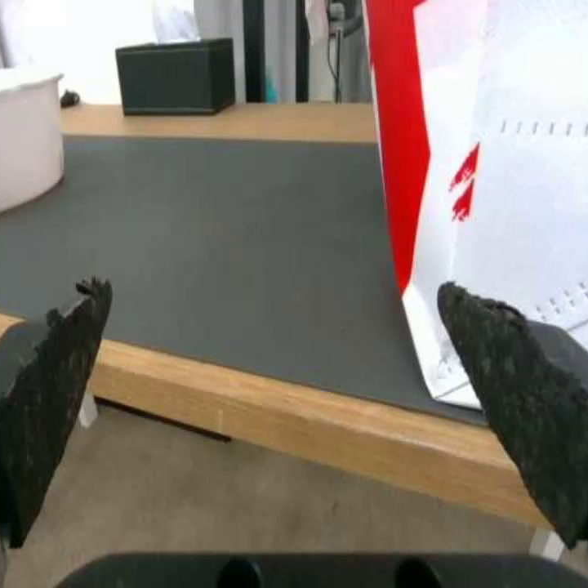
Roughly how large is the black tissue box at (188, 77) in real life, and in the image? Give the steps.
Real size: about 22.3 cm
Edges: (119, 84), (234, 74)
Apparent size = sqrt((234 - 119)^2 + (84 - 74)^2) = 115 px
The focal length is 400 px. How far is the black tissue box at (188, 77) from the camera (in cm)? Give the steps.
Distance from the camera = focal length * real size / apparent size = 400 * 22.3 / 115 = 77.6 cm
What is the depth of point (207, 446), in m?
1.29
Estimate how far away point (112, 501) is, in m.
1.15
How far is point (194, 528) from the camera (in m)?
1.09
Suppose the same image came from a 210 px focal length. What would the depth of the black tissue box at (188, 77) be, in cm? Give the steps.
Distance from the camera = focal length * real size / apparent size = 210 * 22.3 / 115 = 40.7 cm
